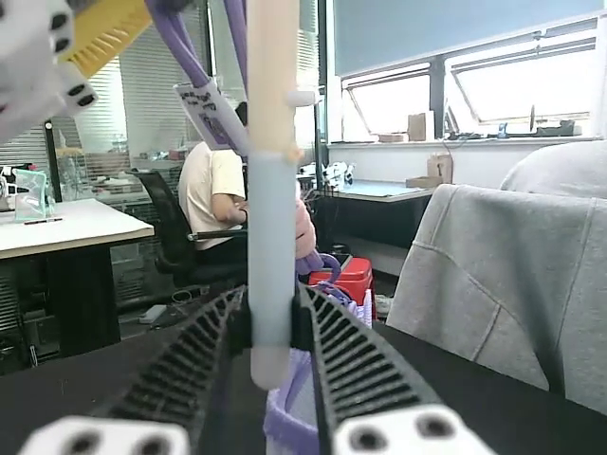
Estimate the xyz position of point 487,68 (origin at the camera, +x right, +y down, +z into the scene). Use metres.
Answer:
(1.118, -0.909, 2.544)

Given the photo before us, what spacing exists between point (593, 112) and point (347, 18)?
6.052ft

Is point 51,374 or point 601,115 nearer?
point 51,374

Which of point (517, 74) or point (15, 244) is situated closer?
point (15, 244)

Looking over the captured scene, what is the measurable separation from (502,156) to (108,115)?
2318 millimetres

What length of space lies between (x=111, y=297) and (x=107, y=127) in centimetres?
142.8

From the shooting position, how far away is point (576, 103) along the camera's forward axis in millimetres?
2226

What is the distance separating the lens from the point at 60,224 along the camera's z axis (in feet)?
4.788

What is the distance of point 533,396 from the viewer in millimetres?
454

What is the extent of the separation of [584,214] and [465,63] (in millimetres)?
2466

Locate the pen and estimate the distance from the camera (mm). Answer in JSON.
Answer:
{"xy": [272, 190], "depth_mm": 118}

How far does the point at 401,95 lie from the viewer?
9.914 ft

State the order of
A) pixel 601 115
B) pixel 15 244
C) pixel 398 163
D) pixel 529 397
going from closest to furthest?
pixel 529 397
pixel 15 244
pixel 601 115
pixel 398 163

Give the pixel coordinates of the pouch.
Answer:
(299, 421)

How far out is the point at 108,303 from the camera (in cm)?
140.6

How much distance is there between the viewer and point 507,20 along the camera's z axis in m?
2.371

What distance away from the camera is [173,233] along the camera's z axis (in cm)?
191.9

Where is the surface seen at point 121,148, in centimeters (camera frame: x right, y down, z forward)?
(-103.5, -44.1, 254.7)

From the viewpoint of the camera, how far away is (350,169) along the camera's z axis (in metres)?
3.279
